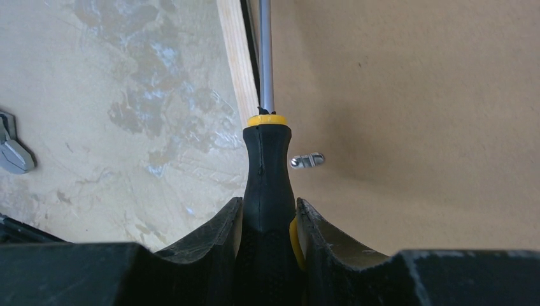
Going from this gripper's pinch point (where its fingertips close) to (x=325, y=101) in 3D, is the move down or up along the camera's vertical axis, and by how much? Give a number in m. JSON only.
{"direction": "up", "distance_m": 0.058}

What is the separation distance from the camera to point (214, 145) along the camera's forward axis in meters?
0.212

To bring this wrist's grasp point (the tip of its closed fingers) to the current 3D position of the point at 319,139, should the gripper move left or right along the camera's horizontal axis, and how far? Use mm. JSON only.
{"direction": "right", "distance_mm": 29}

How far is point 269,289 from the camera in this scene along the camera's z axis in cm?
9.8

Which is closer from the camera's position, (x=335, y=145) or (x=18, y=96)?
(x=335, y=145)

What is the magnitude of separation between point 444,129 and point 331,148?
0.060 m

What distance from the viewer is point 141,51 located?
20.6 cm

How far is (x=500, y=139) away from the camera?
134 millimetres

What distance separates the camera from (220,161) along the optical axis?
21.5 cm

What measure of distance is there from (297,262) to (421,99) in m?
0.103

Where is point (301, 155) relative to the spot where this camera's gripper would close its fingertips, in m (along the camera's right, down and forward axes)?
(0.019, -0.027, 0.028)

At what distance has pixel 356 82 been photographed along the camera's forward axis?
0.150 meters

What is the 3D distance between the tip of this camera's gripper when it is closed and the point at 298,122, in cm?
5.4

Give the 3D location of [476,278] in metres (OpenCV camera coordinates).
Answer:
(0.023, 0.014, 0.031)

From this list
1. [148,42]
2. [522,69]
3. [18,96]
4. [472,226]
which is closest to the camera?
[522,69]

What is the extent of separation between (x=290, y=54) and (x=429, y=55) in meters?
0.072

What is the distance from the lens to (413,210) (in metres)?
0.162

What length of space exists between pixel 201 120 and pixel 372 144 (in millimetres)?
124

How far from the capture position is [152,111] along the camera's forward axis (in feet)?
0.731

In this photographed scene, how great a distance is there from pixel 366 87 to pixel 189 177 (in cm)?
15.8

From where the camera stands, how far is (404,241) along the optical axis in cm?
17.3

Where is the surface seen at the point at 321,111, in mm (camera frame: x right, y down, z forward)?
(27, -27, 163)

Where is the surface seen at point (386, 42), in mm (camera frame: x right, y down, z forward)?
(56, -58, 139)

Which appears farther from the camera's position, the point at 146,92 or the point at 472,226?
the point at 146,92

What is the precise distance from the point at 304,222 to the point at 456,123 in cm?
9.7

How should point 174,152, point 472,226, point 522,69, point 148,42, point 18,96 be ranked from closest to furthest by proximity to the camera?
point 522,69
point 472,226
point 148,42
point 174,152
point 18,96
